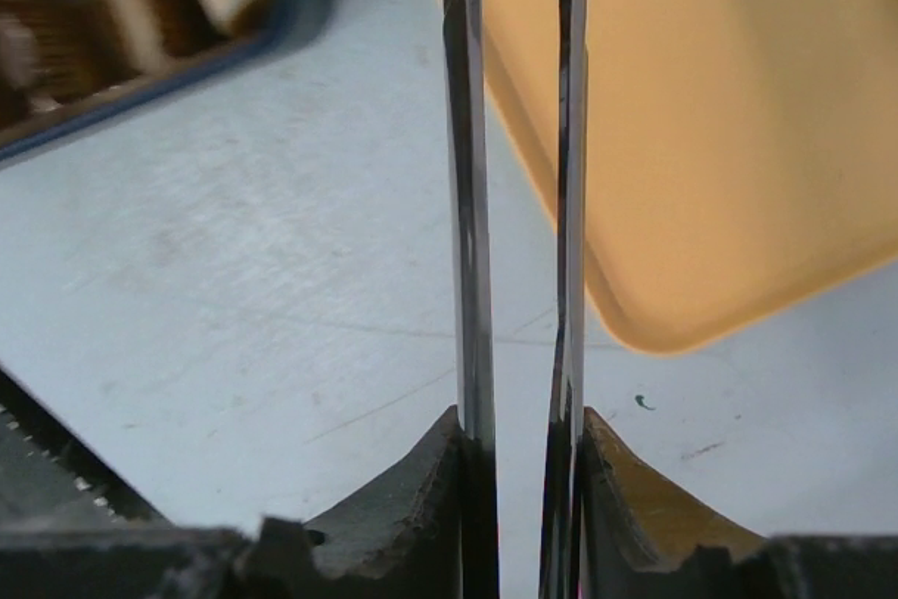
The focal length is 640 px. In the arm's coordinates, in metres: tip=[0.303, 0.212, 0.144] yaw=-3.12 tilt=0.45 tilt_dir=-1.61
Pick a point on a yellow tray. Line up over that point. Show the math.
Yellow tray: at (819, 126)
Spot straight below the gripper: (513, 241)
Offset right in the picture: about 0.128 m
Offset up in the picture: about 0.046 m
Picture right, in the arm's axes = (cos(yaw), sin(yaw)) = (cos(-3.12), sin(-3.12)) = (-1.000, -0.022)
Picture up, in the arm's axes = (-sin(yaw), cos(yaw)) = (0.022, -1.000)
Move = offset right * picture right + offset up * picture up = 0.128 * (-1.000, -0.022) + 0.046 * (0.022, -1.000) = (-0.127, -0.049) m
Target = tip + move = (0.303, 0.212) + (-0.127, -0.049) = (0.176, 0.163) m
Distance to move = sqrt((-0.127)^2 + (-0.049)^2) = 0.136 m
Lined up already (within 0.02 m)? 0.136 >= 0.02, so no
